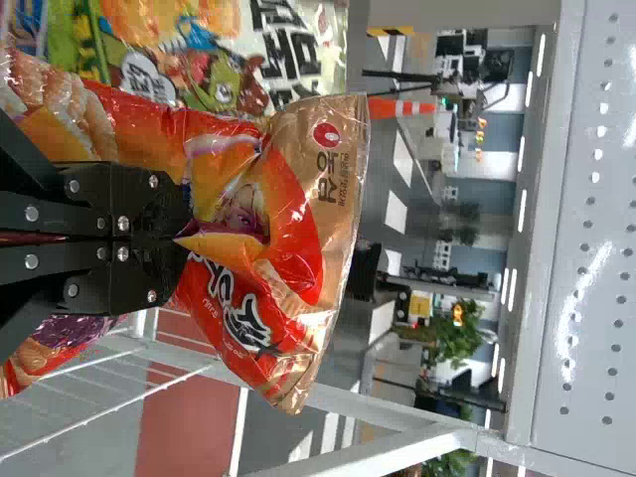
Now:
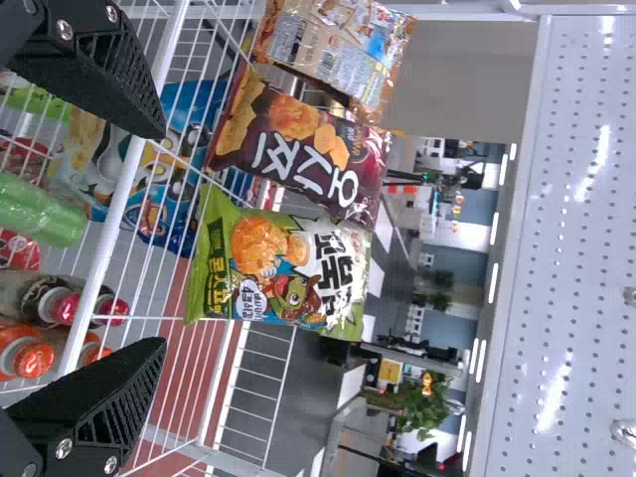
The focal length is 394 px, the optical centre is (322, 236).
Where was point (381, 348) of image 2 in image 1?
[408, 280]
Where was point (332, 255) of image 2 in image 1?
[281, 28]
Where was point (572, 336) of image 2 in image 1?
out of view
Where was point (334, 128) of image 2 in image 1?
out of view
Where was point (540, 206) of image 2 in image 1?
out of view
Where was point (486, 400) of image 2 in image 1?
[544, 219]
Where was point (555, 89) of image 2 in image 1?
out of view
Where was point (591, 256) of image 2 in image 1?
out of view
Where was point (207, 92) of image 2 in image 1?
out of view
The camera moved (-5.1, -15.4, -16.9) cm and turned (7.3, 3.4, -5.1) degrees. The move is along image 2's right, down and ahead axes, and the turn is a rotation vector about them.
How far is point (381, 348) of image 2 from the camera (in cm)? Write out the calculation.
Same point in image 1: (408, 280)
Lens distortion: small
Without the rotation = (408, 280) rotated by (-7.3, -3.4, 5.1) degrees = (379, 338)
Parallax in y = 338 - 348 = -10 px
Pixels from centre = 338 - 236 = 102 px
Depth = (focal length · move down - pixels from centre · move ahead) / parallax = (394 · (-15.4) - 102 · (-16.9)) / (-10) = (-6067.6 - (-1723.8)) / (-10) = -4343.8 / (-10) = 434.4 cm
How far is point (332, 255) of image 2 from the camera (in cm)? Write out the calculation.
Same point in image 1: (281, 28)
Lens distortion: small
Without the rotation = (281, 28) rotated by (-7.3, -3.4, 5.1) degrees = (276, 84)
Parallax in y = 84 - 255 = -171 px
Pixels from centre = 84 - 236 = -152 px
Depth = (focal length · move down - pixels from centre · move ahead) / parallax = (394 · (-15.4) - (-152) · (-16.9)) / (-171) = (-6067.6 - 2568.8) / (-171) = -8636.4 / (-171) = 50.5 cm
